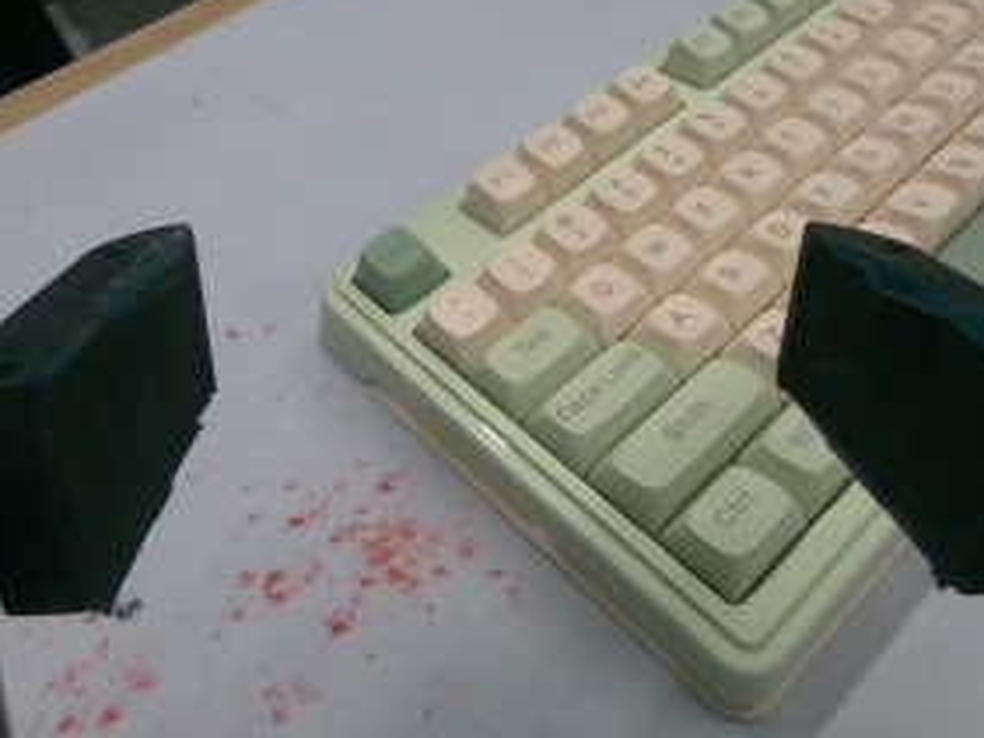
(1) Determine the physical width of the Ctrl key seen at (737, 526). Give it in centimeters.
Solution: 2.3 cm
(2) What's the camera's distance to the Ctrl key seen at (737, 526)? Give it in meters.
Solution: 0.139 m
